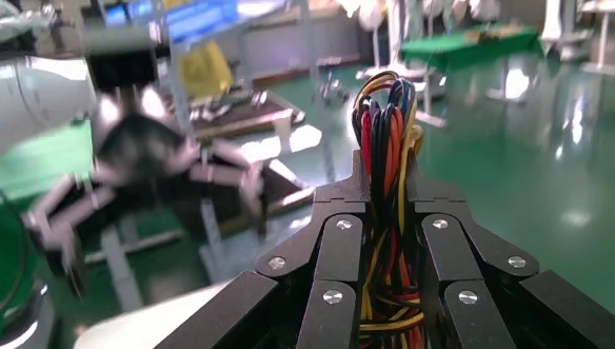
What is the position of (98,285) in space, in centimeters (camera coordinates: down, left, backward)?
(54.4, 102.4, -239.3)

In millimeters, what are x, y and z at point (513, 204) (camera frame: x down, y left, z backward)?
(175, -1213, -2601)

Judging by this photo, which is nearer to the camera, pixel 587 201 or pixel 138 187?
pixel 138 187

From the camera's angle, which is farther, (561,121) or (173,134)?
(561,121)

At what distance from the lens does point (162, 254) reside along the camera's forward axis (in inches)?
101.63

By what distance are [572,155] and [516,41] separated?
3.688 feet

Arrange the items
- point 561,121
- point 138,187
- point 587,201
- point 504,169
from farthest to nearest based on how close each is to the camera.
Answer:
point 561,121 > point 504,169 > point 587,201 > point 138,187

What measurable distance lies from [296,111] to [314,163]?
4.483ft

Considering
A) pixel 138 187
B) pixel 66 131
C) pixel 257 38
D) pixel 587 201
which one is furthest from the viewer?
pixel 257 38

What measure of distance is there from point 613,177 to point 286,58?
420.6cm

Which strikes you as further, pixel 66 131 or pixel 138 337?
pixel 66 131

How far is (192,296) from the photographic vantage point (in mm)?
1122

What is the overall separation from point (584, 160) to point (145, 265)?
2794mm

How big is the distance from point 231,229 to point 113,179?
5.145 feet

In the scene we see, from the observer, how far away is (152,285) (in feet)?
7.675

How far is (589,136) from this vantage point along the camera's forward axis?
3.236m

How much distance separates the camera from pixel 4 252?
4.516ft

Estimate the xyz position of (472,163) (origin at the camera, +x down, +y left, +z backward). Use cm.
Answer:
(-7.4, -116.7, -314.9)

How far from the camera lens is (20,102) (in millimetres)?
574

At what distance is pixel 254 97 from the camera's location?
2220 millimetres

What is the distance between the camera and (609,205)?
7.919 feet

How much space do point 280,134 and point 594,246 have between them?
162.0cm

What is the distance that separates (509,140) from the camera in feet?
11.234
